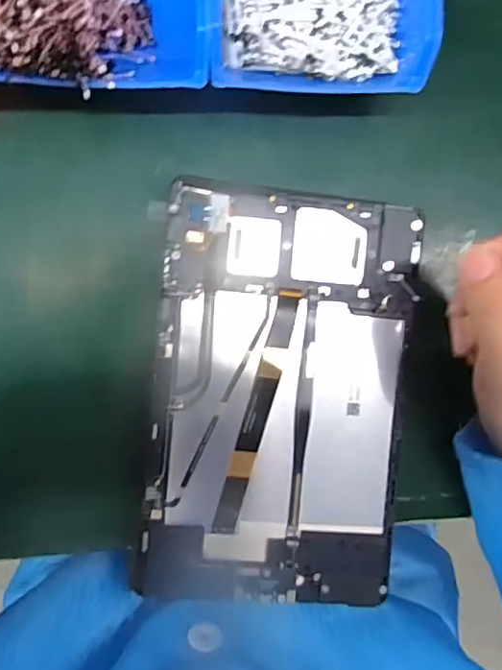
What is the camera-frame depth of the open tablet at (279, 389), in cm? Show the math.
Opposite edges: (298, 191), (262, 598)
Real size across the line of sight ≈ 24.4 cm
Size in the image = sqrt((298 - 262)^2 + (598 - 191)^2) = 409 px
Focal length ≈ 570 px
Depth = focal length * real size / size in the image = 570 * 24.4 / 409 = 34.0 cm
